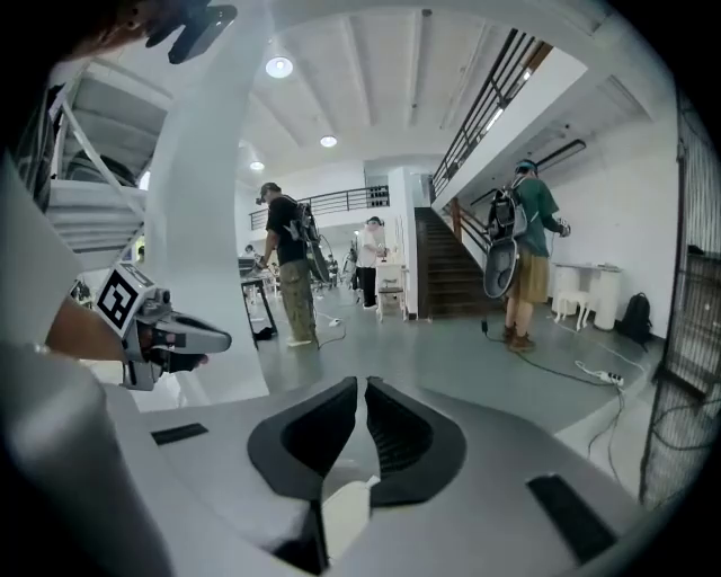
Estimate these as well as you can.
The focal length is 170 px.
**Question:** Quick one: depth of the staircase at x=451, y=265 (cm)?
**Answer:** It's 300.4 centimeters away.

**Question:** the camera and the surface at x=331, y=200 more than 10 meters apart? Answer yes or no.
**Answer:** No.

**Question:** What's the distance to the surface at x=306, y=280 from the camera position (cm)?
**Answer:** About 167.7 centimeters.

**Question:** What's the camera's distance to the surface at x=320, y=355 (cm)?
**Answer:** The camera is 154.1 centimeters from the surface at x=320, y=355.

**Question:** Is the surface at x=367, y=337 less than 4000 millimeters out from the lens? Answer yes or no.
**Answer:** Yes.

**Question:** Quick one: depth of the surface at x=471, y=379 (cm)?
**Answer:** About 100.7 centimeters.

